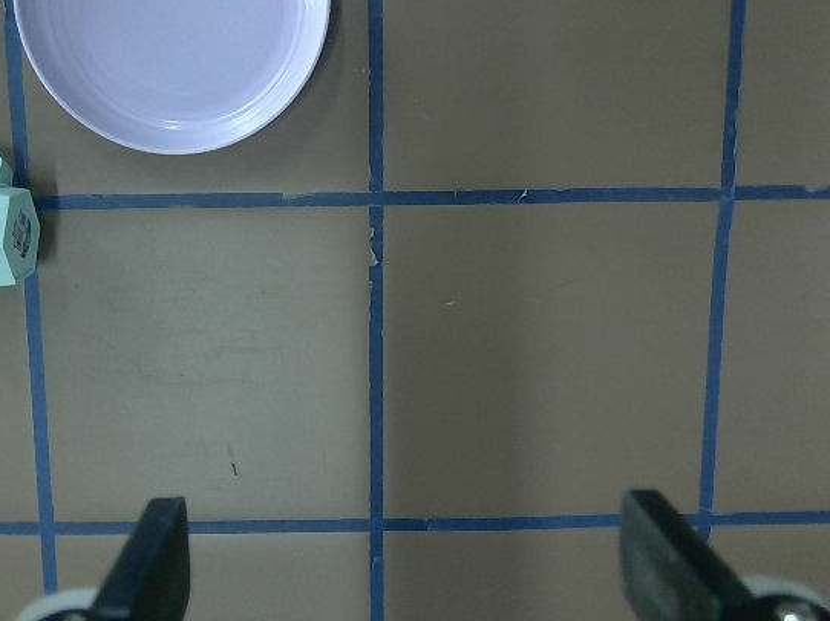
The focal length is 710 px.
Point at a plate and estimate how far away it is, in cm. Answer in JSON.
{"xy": [172, 5], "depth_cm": 46.7}
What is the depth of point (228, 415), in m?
0.51
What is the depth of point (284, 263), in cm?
49.4
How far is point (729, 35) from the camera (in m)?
0.47
